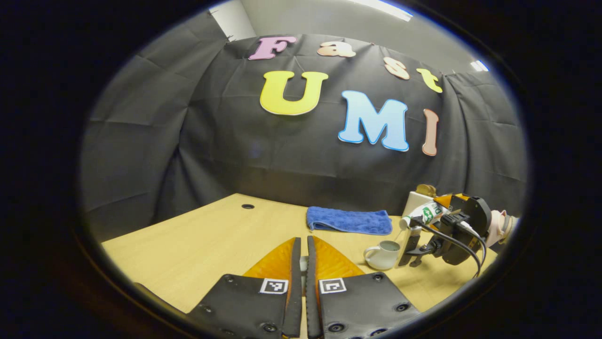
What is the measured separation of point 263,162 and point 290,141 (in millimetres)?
177

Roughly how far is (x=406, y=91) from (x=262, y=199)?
118.4cm

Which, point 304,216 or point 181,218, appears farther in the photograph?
point 304,216

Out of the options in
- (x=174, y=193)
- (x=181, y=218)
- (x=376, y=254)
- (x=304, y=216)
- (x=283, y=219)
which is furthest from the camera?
(x=174, y=193)

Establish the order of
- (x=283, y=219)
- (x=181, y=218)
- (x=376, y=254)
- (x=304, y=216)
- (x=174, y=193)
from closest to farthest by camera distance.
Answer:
1. (x=376, y=254)
2. (x=181, y=218)
3. (x=283, y=219)
4. (x=304, y=216)
5. (x=174, y=193)

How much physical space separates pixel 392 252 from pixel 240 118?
84.8 centimetres

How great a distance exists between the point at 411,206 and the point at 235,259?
0.80 metres

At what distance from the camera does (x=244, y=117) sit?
67.4 cm

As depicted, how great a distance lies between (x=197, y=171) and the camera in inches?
27.38

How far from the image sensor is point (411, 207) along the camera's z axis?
594 millimetres

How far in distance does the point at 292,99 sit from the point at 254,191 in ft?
1.92

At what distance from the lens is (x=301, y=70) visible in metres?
0.70

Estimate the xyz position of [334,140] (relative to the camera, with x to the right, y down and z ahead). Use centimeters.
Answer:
(16.0, -16.9, 69.6)

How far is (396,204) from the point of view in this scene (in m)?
0.69

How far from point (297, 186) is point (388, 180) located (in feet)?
1.56

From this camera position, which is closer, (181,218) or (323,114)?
(181,218)

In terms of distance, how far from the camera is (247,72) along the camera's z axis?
2.179 feet

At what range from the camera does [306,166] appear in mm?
711

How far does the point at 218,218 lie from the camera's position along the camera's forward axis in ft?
1.46

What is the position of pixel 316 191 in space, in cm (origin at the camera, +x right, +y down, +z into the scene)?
(7.5, 11.4, 72.6)

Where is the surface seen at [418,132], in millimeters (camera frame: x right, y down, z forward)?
(697, -259, 650)

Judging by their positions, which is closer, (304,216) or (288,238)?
(288,238)

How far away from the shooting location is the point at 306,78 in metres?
0.68
